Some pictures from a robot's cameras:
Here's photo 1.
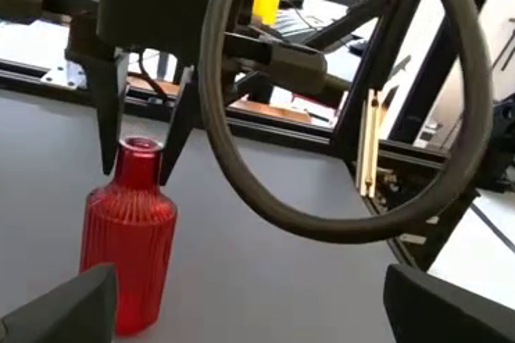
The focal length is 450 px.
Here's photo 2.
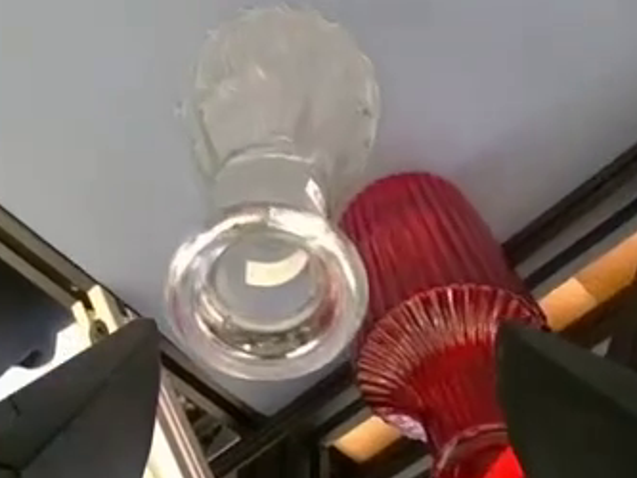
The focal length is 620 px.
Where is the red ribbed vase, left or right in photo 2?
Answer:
right
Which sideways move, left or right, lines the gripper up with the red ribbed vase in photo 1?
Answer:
left
